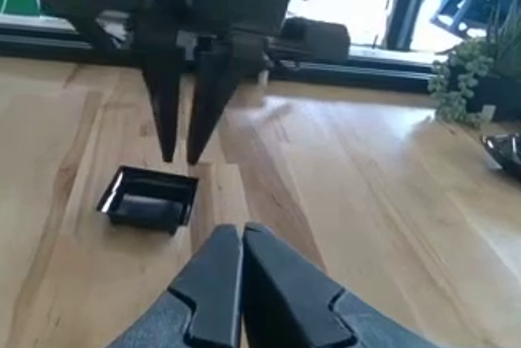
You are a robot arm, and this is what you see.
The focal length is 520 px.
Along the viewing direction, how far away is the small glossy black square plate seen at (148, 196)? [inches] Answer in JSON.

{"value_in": 14.8}

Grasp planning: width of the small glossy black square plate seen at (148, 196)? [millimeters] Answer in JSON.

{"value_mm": 63}

